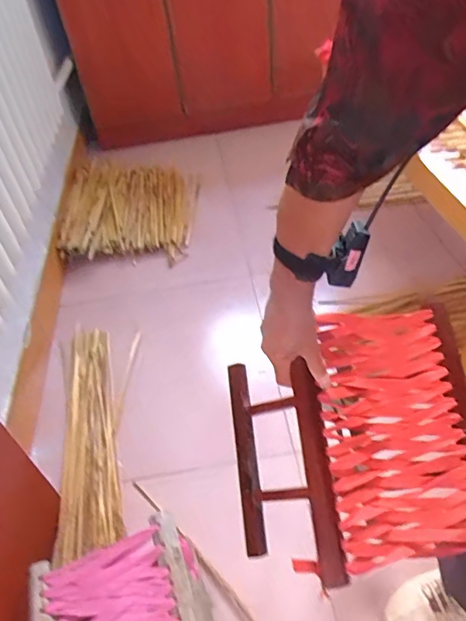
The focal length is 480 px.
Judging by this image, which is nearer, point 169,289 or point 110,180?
point 169,289

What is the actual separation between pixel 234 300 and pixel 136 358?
0.31 m

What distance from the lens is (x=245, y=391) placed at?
82.0cm

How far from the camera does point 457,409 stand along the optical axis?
604mm

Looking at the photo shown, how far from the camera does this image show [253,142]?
168.0 centimetres

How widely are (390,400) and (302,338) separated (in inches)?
6.18

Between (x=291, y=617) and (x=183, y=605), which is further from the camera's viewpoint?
(x=291, y=617)

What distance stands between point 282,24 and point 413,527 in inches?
53.98

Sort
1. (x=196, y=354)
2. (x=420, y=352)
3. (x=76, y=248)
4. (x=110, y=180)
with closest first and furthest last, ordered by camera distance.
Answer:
(x=420, y=352)
(x=196, y=354)
(x=76, y=248)
(x=110, y=180)

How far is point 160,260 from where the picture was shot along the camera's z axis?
1.40m

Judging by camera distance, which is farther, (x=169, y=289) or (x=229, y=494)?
(x=169, y=289)

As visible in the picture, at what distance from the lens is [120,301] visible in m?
1.35

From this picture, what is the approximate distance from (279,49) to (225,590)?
4.739 feet

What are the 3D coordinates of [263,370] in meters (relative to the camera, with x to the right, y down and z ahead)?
(0.073, 0.142, 1.137)

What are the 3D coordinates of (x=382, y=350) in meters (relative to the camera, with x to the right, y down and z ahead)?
(0.194, 0.052, 0.622)

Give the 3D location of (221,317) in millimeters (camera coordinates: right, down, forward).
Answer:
(-30, 20, 1279)

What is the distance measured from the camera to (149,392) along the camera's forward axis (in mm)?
1163

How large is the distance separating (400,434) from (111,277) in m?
0.97

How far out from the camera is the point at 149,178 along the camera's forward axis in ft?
5.17

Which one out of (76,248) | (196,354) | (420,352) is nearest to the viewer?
(420,352)

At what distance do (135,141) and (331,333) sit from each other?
1.55 meters

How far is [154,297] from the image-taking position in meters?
1.32

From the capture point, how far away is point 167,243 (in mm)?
1403
